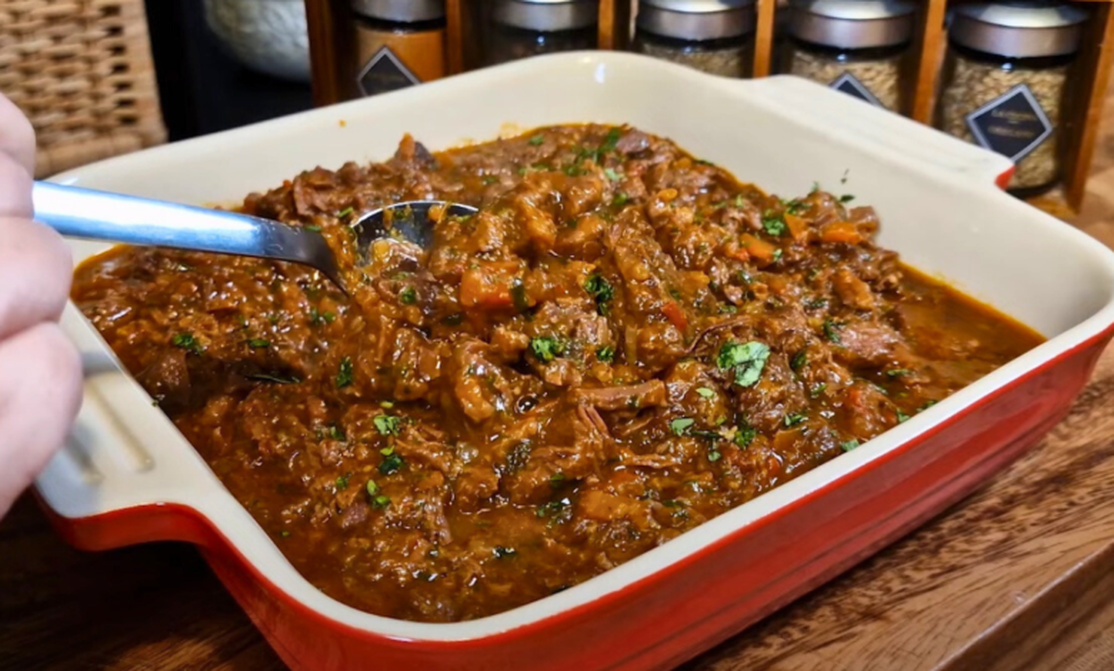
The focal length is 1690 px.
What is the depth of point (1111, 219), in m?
0.774
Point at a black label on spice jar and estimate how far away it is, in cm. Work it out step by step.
Position in the image: (1011, 123)
Endpoints: (969, 127), (1049, 120)
Span in pixels = √((1049 - 969)² + (127 - 120)²) = 80 px
Physical span ≈ 3.6 cm
Distance from the camera = focal length × physical span / span in pixels = 1690 × 3.6 / 80 = 76.0 cm
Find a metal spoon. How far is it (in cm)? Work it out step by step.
Position in the image: (222, 224)
Endpoints: (37, 216), (474, 212)
Span in pixels = √((474 - 37)² + (216 - 212)²) = 437 px
Physical span ≈ 14.1 cm
Distance from the camera = focal length × physical span / span in pixels = 1690 × 14.1 / 437 = 54.5 cm
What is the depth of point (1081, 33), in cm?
74.4
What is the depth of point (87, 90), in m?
0.675
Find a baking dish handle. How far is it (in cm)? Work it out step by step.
Position in the image: (881, 130)
Endpoints: (747, 82), (1010, 176)
Span in pixels = √((1010 - 747)² + (176 - 82)²) = 279 px
Physical span ≈ 11.6 cm
Distance from the camera = focal length × physical span / span in pixels = 1690 × 11.6 / 279 = 70.3 cm
